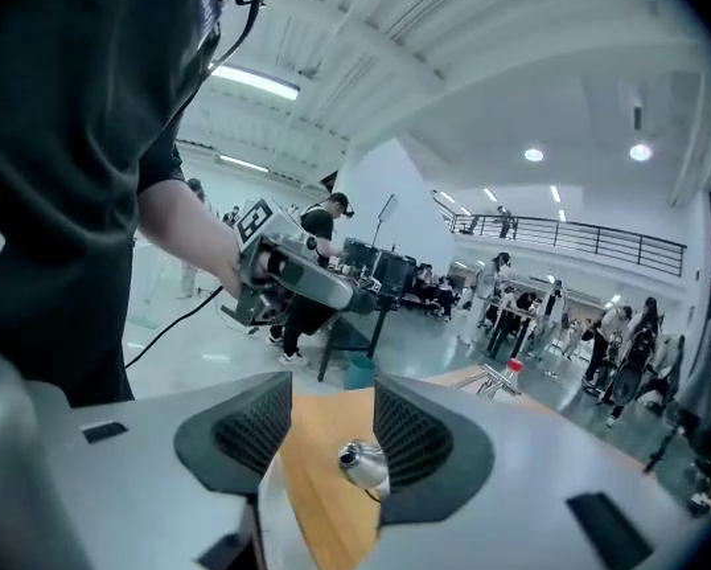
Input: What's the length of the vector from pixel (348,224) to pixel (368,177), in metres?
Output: Best guess: 0.87 meters.
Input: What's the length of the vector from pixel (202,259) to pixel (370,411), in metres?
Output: Best guess: 0.49 meters.
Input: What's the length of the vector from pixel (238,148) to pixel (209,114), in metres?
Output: Best guess: 1.22 meters.
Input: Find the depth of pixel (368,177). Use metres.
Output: Looks like 3.13 meters.
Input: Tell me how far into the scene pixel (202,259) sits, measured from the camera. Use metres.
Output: 0.25 meters or so.
